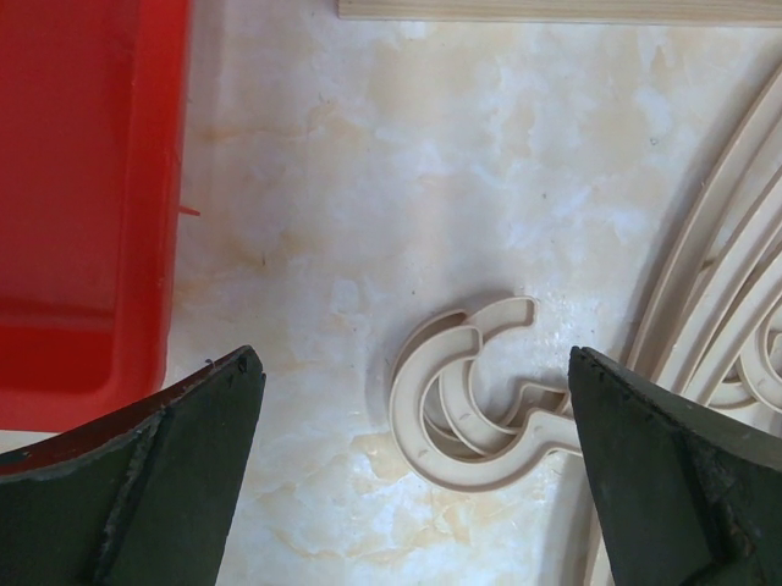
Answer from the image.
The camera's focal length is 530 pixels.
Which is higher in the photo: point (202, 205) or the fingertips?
Point (202, 205)
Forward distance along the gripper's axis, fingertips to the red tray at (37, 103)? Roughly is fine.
12 centimetres
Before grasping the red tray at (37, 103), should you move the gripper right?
No
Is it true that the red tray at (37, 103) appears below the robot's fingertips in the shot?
No
